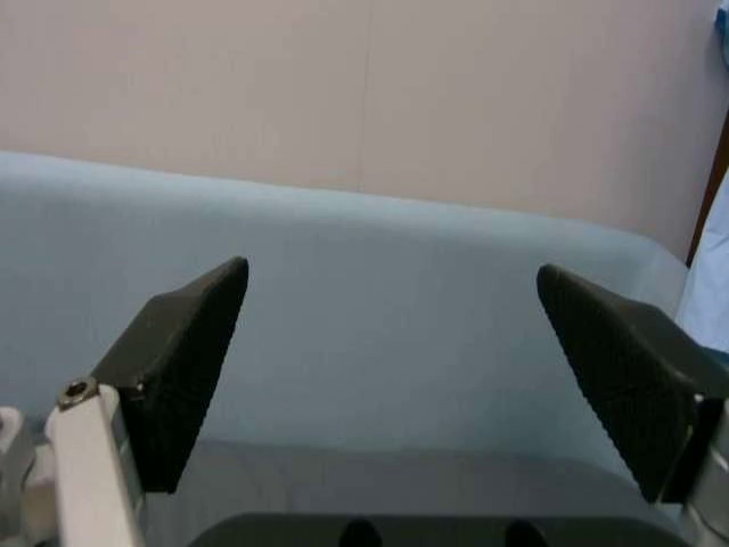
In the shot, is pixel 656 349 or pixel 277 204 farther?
pixel 277 204

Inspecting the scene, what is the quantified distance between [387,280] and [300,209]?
0.102 meters

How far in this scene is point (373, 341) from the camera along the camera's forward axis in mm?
381

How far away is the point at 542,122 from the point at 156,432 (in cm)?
49.6

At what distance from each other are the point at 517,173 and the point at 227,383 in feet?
1.292

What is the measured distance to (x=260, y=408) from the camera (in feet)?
1.262

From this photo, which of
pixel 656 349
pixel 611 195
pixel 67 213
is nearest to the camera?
pixel 656 349

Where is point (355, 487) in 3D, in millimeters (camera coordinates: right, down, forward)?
(-6, 168, 391)

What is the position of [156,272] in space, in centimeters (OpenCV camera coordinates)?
(-19.9, -0.3, 35.6)

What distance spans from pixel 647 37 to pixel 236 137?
0.509 metres

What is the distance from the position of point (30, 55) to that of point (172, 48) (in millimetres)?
153

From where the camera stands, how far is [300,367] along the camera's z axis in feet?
1.243

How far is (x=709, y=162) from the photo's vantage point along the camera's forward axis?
488 mm

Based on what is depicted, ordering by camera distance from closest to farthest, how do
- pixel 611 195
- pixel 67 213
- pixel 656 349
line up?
pixel 656 349
pixel 67 213
pixel 611 195

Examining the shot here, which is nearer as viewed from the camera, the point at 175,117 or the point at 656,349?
the point at 656,349

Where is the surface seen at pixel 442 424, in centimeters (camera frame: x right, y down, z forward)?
(9.0, 12.3, 40.8)

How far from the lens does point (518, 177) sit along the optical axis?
1.540ft

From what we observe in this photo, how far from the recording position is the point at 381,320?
14.89 inches

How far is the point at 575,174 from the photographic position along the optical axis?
0.475m

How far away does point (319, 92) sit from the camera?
42.9cm

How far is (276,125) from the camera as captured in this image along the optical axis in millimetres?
432

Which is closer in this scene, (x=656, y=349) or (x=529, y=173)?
(x=656, y=349)

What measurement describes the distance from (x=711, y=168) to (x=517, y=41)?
30.7 centimetres
